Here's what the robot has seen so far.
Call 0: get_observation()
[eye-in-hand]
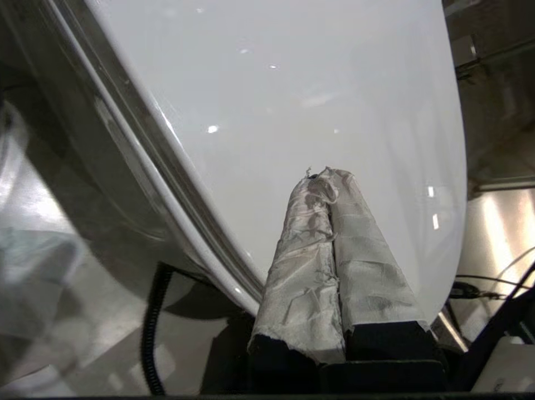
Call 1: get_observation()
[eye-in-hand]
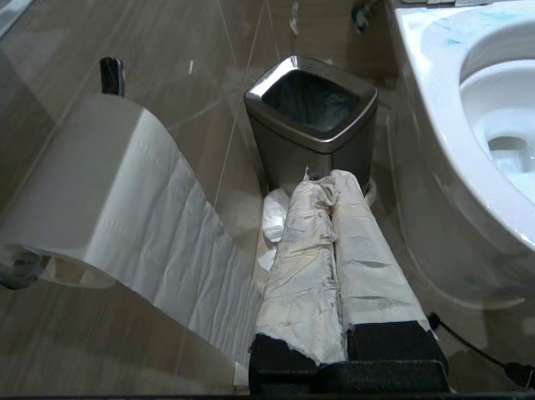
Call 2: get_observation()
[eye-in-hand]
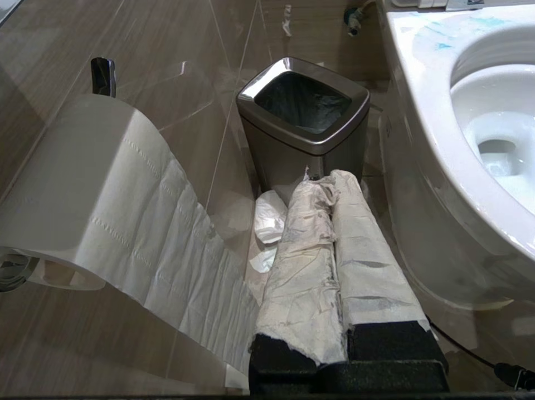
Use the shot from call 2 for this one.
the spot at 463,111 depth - 56.1 cm
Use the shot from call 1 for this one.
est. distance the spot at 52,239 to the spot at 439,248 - 58.2 cm
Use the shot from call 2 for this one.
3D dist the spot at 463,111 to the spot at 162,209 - 51.5 cm
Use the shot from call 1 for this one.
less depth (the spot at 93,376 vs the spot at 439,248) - The spot at 93,376
